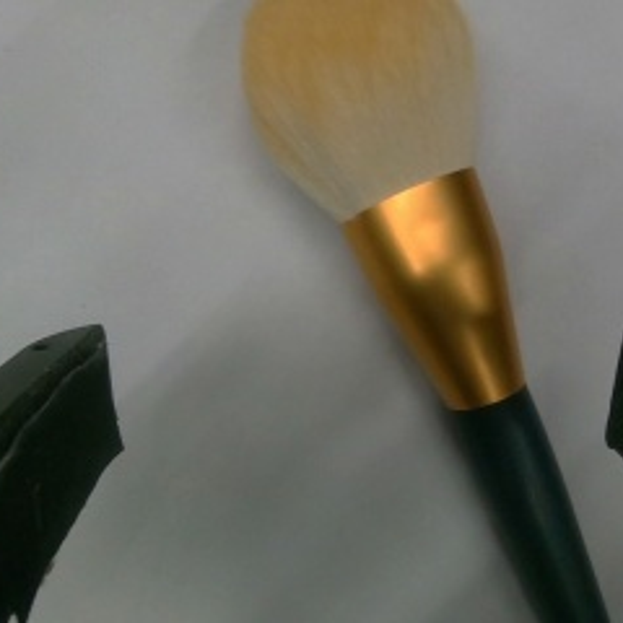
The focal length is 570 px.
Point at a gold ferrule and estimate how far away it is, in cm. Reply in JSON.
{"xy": [424, 240], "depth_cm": 10.9}
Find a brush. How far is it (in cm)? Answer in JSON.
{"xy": [359, 68], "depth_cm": 10.0}
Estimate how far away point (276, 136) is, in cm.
10.9
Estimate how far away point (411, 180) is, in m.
0.107
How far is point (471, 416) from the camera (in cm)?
11.5
